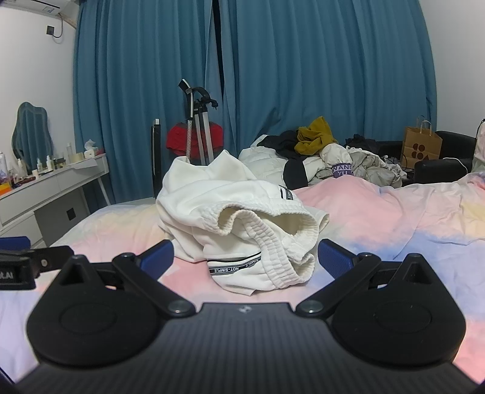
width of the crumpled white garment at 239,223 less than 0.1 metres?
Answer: No
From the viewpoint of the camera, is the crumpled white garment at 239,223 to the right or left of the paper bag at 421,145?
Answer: left
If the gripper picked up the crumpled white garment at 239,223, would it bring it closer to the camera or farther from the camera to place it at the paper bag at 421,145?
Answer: farther
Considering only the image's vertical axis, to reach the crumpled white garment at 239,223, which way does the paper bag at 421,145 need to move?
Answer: down
